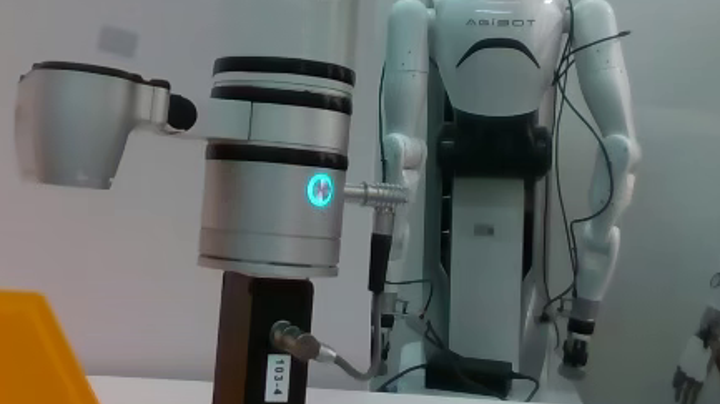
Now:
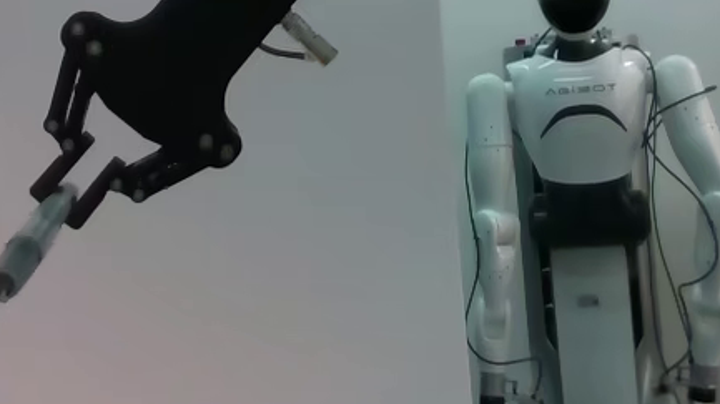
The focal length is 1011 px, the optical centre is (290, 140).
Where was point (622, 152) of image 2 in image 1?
[532, 88]
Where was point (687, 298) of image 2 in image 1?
[578, 234]
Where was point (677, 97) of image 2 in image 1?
[591, 39]
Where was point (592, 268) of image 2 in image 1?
[491, 198]
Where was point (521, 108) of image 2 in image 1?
[440, 36]
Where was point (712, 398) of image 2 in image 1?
[590, 330]
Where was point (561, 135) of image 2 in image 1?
[476, 66]
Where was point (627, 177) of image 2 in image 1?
[534, 113]
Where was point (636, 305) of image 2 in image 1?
[528, 237]
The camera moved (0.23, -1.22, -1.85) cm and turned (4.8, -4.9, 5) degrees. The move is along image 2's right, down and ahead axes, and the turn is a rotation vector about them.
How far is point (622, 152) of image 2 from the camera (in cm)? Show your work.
Match in image 1: (532, 88)
Lens distortion: small
With the camera's turn undone = (532, 88) rotated by (-4.8, 4.9, -5) degrees = (623, 147)
Parallax in y = 147 - 152 = -5 px, too small to triangulate
Depth ≈ 224.5 cm
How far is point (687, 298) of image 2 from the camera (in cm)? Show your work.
Match in image 1: (578, 234)
Lens distortion: small
With the camera's turn undone = (578, 234) rotated by (-4.8, 4.9, -5) degrees = (689, 294)
Parallax in y = 294 - 298 = -4 px, too small to triangulate
Depth ≈ 220.2 cm
